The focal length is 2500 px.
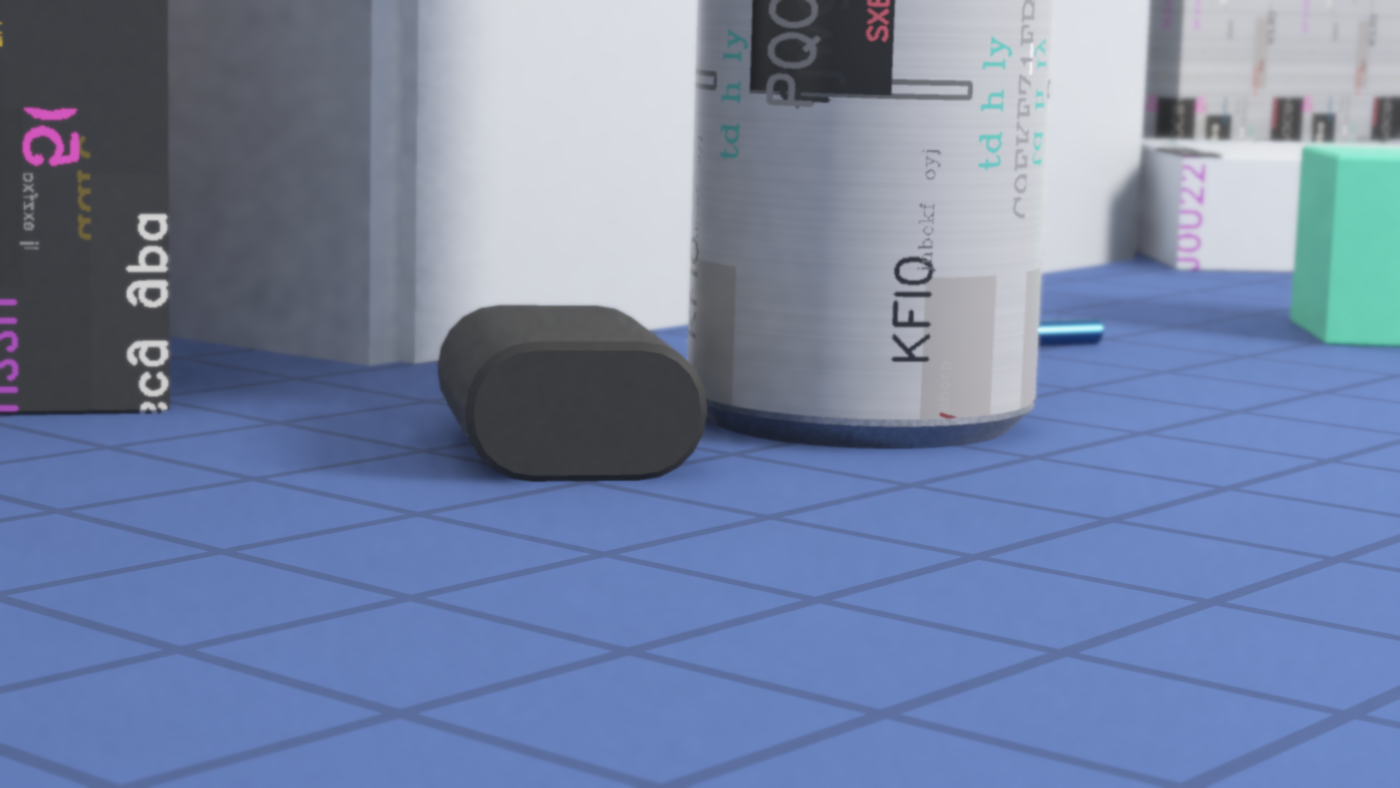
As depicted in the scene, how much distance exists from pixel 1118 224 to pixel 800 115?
0.304m

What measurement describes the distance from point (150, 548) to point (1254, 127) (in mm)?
507

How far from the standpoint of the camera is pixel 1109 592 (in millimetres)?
276

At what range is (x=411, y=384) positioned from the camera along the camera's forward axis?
40.9 centimetres

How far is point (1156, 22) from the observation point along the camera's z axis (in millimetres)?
707

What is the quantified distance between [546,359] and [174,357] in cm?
12.7

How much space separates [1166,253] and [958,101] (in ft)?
0.966

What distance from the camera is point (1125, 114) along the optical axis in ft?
2.093

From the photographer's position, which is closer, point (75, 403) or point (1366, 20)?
point (75, 403)

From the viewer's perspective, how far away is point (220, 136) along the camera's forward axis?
44.4cm

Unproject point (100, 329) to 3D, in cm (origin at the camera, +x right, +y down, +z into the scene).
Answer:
(-8.8, -0.9, 36.9)

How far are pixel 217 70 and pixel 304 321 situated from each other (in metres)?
0.048

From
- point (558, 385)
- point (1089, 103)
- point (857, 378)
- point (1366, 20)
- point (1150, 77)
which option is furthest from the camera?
point (1366, 20)

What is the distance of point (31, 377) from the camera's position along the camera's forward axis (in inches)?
14.47

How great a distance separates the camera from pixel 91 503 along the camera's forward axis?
0.308m

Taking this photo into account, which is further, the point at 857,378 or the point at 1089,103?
the point at 1089,103

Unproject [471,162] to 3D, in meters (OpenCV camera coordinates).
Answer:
(-0.040, -0.041, 0.438)

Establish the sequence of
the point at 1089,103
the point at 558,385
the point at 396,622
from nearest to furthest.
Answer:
the point at 396,622, the point at 558,385, the point at 1089,103

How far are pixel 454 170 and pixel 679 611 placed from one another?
18.8 cm

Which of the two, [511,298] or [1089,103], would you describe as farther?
[1089,103]

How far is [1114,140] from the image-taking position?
2.082 ft

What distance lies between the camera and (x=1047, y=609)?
267 mm

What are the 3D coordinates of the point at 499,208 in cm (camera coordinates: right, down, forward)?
(-3.6, -3.3, 44.6)
